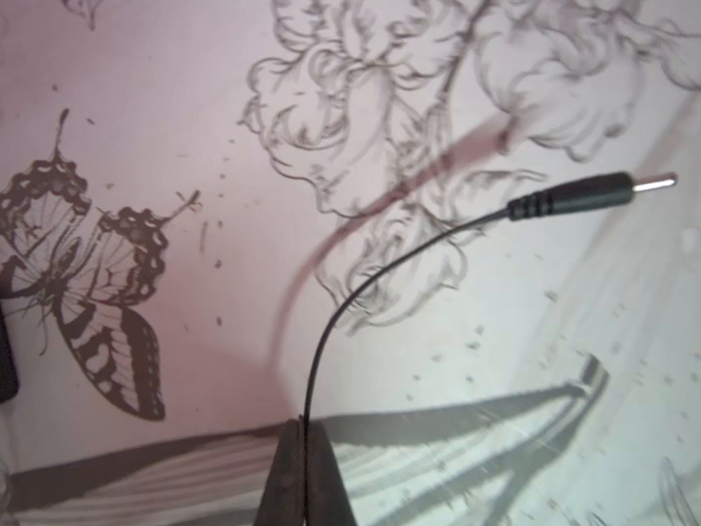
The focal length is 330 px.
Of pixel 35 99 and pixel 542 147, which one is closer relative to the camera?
pixel 35 99

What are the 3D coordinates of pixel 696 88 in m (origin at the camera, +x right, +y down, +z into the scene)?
(0.117, -0.056, 0.132)

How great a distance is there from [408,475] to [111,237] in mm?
114

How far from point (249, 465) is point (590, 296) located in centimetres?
12.0

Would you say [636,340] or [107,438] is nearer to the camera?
[107,438]

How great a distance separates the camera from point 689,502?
0.423ft

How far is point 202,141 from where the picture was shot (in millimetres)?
97

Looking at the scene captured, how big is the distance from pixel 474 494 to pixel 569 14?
0.494 feet

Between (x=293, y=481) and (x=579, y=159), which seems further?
(x=579, y=159)

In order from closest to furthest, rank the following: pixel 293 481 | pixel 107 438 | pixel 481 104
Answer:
pixel 293 481 → pixel 107 438 → pixel 481 104

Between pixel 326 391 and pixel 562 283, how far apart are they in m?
0.084

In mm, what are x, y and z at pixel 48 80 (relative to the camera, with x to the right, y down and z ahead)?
(-92, -52, 87)

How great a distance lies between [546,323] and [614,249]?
0.033 m

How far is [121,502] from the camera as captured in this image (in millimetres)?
92

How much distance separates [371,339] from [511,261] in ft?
0.170

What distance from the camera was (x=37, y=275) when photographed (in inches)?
3.42

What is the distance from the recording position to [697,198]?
131mm

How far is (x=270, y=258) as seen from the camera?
10.1 centimetres

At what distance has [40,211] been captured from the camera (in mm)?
87

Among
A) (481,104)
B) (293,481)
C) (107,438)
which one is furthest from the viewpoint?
(481,104)

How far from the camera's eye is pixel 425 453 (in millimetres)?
111

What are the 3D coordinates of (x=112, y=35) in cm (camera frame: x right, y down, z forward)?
(-7.3, -6.6, 9.1)

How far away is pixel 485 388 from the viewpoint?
0.115 meters
